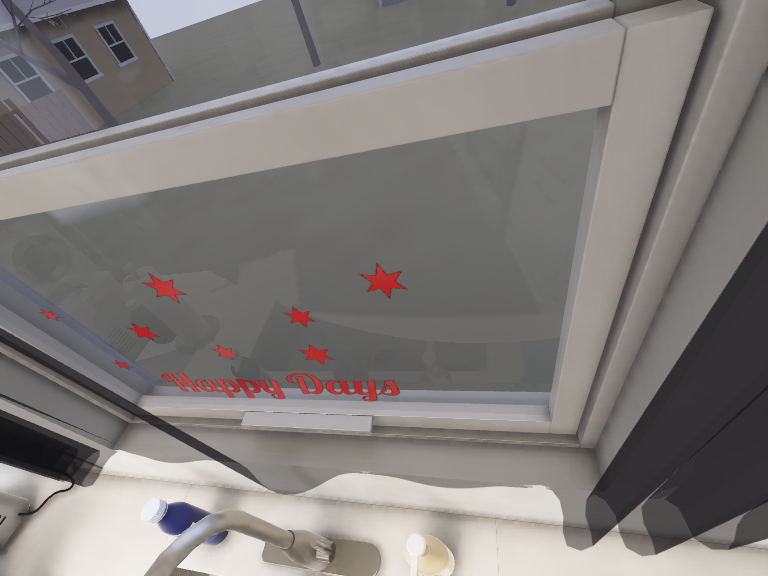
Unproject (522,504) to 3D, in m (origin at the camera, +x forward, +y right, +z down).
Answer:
(0.563, 0.223, 0.349)

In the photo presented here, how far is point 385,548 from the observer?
0.667 m

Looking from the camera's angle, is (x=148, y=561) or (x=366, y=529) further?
(x=148, y=561)

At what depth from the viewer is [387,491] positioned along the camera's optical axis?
630 millimetres

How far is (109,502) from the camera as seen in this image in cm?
87.9

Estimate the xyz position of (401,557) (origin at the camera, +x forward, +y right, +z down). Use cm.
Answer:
(65.2, 3.3, 50.2)

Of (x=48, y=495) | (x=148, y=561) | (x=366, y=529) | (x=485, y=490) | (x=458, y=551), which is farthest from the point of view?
(x=48, y=495)

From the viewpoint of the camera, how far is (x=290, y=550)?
57.7 centimetres

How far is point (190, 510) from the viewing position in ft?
2.211

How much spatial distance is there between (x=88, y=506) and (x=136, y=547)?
218 mm

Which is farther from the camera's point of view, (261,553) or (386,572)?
(261,553)

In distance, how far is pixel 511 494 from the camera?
0.531 metres

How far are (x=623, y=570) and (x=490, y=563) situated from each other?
0.683 feet

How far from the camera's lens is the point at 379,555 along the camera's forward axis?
65.7 cm

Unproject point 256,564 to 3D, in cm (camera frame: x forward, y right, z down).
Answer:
(70.4, -25.7, 55.6)

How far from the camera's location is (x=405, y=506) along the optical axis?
0.699 metres

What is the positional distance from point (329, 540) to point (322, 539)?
0.129ft

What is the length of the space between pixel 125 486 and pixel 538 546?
0.979 meters

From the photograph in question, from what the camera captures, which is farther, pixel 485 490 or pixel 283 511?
pixel 283 511

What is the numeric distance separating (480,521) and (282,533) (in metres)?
0.362

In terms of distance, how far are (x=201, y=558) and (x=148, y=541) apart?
15.5 cm

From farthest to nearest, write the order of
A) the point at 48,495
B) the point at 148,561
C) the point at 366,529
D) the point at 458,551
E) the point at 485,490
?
the point at 48,495 → the point at 148,561 → the point at 366,529 → the point at 458,551 → the point at 485,490

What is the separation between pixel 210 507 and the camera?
2.643 feet
